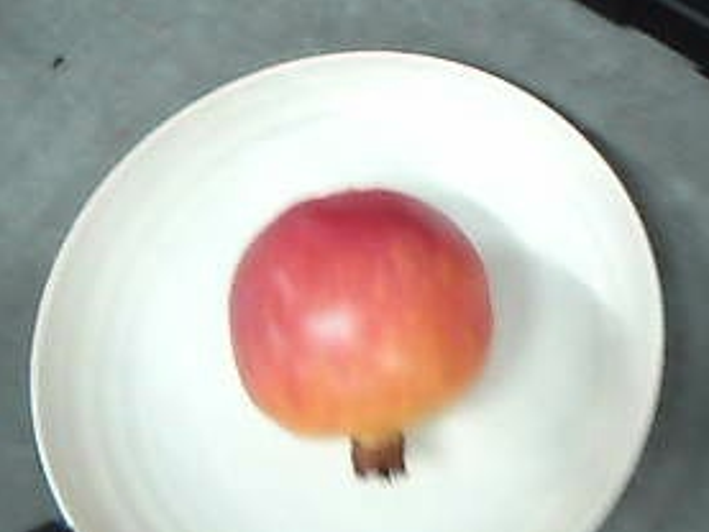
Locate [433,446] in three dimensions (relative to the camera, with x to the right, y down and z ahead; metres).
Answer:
(0.026, 0.059, 0.377)

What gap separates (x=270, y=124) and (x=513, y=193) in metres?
0.089

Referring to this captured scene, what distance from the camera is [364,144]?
0.410 metres

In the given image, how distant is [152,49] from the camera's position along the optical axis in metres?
0.453

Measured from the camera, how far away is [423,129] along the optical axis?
40.2 cm

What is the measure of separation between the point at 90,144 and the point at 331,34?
0.320ft

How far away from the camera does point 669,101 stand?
39.9 cm

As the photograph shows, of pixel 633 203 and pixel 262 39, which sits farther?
pixel 262 39

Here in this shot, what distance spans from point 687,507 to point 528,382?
65mm

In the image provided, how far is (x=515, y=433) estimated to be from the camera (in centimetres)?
37.2

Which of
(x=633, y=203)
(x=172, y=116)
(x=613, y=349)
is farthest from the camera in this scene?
(x=172, y=116)

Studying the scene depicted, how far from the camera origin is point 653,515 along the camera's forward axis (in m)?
0.356

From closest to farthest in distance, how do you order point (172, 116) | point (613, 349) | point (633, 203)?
point (613, 349)
point (633, 203)
point (172, 116)

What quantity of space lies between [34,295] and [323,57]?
134 millimetres

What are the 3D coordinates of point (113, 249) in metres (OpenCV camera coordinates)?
(-0.080, -0.006, 0.404)

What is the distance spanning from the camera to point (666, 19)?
392 millimetres

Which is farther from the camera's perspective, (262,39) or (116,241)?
(262,39)

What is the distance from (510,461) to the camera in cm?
36.9

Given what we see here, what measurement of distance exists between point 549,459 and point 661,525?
4.1cm

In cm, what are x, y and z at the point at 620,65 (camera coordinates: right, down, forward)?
(9.5, -7.2, 40.7)

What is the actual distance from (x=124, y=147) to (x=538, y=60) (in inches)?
6.13

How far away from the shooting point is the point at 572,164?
14.85 inches
